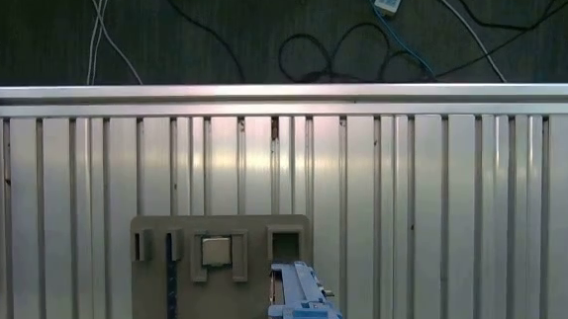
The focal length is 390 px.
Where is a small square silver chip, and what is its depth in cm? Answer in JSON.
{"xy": [217, 251], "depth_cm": 44.8}
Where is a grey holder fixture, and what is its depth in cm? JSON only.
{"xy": [175, 318], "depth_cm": 45.3}
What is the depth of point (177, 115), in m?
0.464
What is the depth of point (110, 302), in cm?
47.1
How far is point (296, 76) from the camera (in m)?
1.293
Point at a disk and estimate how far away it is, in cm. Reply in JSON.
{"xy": [306, 318], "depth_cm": 13.0}
